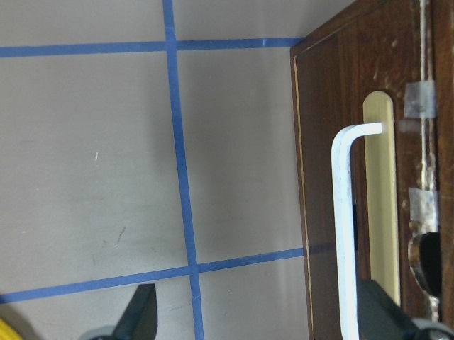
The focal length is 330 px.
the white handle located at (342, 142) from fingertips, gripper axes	Right 6.1 centimeters / up 7.0 centimeters / forward 6.2 centimeters
